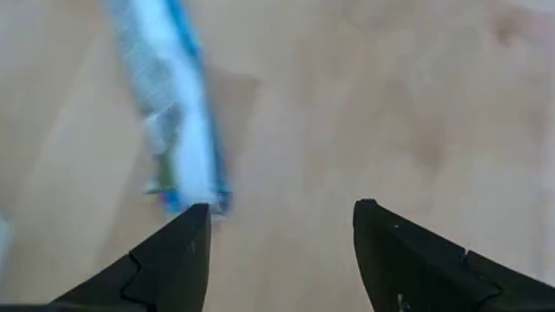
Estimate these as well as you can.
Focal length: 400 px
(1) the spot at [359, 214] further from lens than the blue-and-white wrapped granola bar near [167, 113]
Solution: no
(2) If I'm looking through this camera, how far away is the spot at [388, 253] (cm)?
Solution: about 8.8cm
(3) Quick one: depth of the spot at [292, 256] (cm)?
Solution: about 17.7cm
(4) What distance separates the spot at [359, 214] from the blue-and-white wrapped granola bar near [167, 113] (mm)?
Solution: about 103mm
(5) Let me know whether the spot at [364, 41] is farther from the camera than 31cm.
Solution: no
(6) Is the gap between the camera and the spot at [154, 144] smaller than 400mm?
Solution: yes
